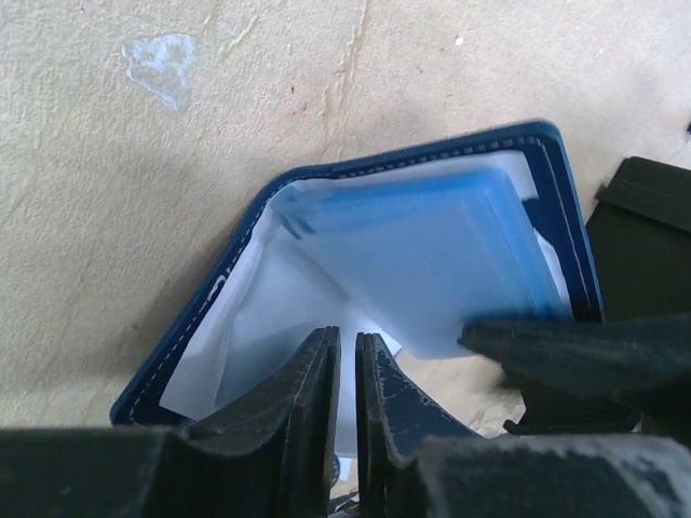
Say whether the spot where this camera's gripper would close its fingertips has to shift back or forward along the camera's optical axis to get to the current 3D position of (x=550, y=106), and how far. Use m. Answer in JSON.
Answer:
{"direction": "forward", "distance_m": 0.052}

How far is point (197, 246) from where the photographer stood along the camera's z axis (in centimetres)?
13.7

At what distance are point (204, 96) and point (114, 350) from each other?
0.075 meters

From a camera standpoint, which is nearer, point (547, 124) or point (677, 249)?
point (547, 124)

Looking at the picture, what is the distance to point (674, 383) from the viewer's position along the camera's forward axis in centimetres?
12.7

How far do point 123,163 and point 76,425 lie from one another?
0.079 meters

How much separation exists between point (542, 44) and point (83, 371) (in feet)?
0.652

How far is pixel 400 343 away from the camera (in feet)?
0.604

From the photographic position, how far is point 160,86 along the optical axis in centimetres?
11.4

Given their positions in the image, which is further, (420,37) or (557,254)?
(420,37)

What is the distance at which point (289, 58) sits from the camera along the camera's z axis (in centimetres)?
12.9

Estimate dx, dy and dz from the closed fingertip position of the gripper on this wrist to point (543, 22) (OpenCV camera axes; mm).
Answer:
(77, -118, 29)

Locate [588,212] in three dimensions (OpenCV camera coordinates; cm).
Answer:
(14.1, -2.7, 26.2)

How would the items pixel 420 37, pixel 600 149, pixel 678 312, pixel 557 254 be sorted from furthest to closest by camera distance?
1. pixel 600 149
2. pixel 678 312
3. pixel 420 37
4. pixel 557 254

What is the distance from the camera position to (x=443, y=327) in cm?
16.2

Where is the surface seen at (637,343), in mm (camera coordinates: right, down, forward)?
(83, 24, 127)

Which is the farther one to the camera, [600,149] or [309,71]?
[600,149]

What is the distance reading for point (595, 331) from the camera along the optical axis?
0.133 meters

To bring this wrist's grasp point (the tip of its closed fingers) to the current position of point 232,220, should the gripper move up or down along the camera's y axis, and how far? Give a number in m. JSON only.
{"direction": "up", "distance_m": 0.036}

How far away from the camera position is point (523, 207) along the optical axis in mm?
117

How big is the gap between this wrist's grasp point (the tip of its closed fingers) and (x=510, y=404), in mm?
209

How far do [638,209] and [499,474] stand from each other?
25.9 cm

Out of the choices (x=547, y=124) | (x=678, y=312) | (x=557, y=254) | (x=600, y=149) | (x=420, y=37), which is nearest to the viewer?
(x=547, y=124)

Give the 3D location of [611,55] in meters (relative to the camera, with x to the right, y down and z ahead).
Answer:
(0.126, -0.096, 0.211)

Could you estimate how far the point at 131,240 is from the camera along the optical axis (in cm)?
12.6

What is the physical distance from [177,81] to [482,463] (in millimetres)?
114

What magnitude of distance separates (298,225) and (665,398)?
0.124 meters
